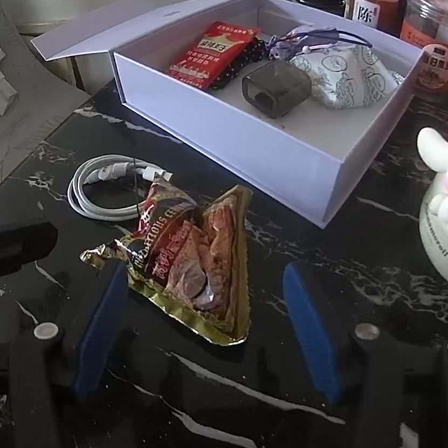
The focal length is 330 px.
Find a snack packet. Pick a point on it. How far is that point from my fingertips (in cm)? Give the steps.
Where the fingertips would meet: at (207, 268), depth ≈ 12.9 cm
Snack packet: at (184, 256), depth ≈ 16.1 cm
Ahead = object depth - fingertip depth = 16.1 - 12.9 = 3.2 cm
Right of the fingertips ≈ -1.1 cm
Down from the fingertips ≈ 0.2 cm
Total distance = √(ahead² + right² + down²) = √(3.2² + (-1.1)² + 0.2²) = 3.4 cm
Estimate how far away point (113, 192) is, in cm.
25.0
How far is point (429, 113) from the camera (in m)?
0.298
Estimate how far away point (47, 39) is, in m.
0.455
